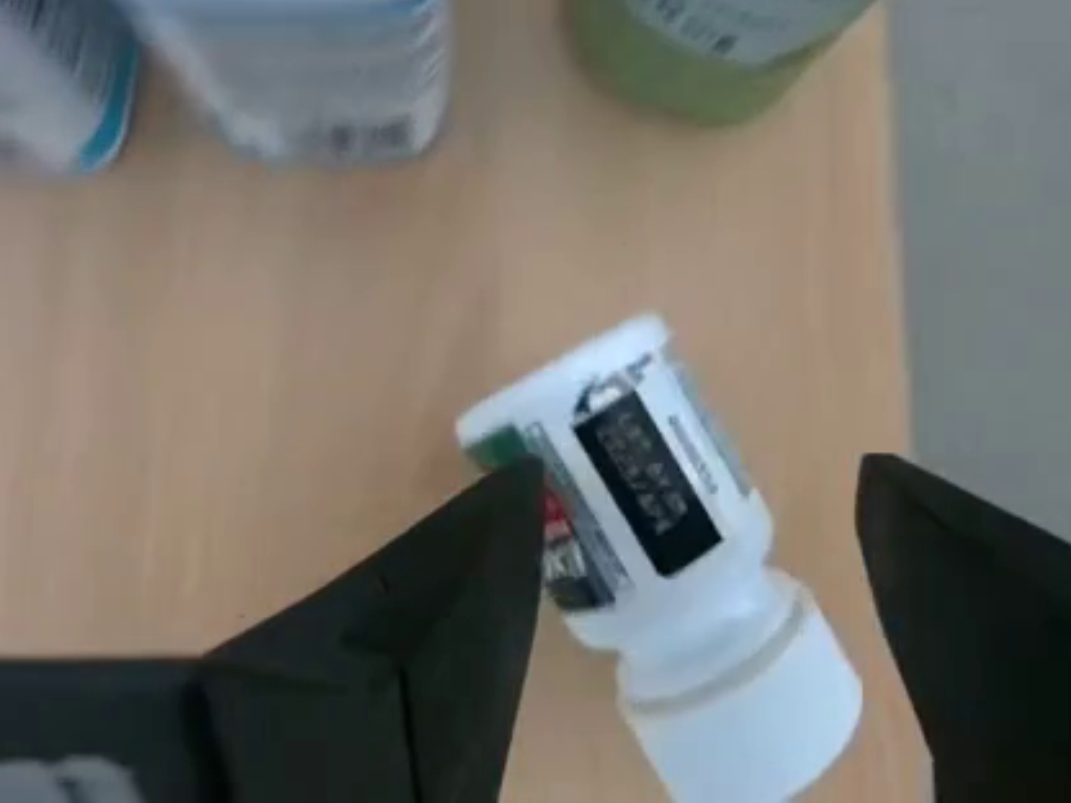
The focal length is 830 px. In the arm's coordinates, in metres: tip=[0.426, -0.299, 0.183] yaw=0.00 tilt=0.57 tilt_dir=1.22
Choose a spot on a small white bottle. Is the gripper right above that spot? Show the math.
Small white bottle: at (655, 531)
Where the gripper would land: (687, 482)
Error right in the image: about -0.004 m
Error up in the image: about -0.006 m
Image right, in the arm's axes = (cos(yaw), sin(yaw)) = (cos(0.00), sin(0.00)) = (1.000, 0.000)
Image up, in the arm's axes = (-sin(yaw), cos(yaw)) = (0.000, 1.000)
Move = error right * image right + error up * image up = -0.004 * (1.000, 0.000) + (-0.006) * (0.000, 1.000) = (-0.004, -0.006) m
Goal = tip + move = (0.426, -0.299) + (-0.004, -0.006) = (0.422, -0.305) m
Distance to move = sqrt((-0.004)^2 + (-0.006)^2) = 0.007 m
Lined up (within 0.02 m)? 0.007 < 0.02, so yes
